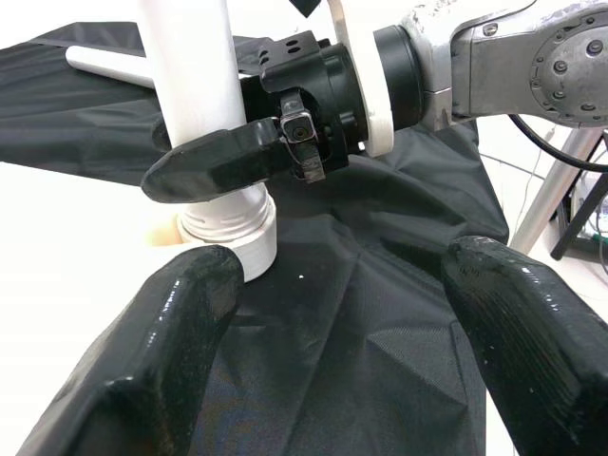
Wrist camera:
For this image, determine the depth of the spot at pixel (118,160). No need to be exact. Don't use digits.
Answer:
twelve inches
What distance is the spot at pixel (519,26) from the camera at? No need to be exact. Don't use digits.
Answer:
six inches
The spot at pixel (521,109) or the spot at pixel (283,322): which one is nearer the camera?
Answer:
the spot at pixel (521,109)
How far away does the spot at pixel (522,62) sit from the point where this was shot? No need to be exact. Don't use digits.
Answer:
six inches
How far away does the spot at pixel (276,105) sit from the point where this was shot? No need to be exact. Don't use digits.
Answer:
six inches
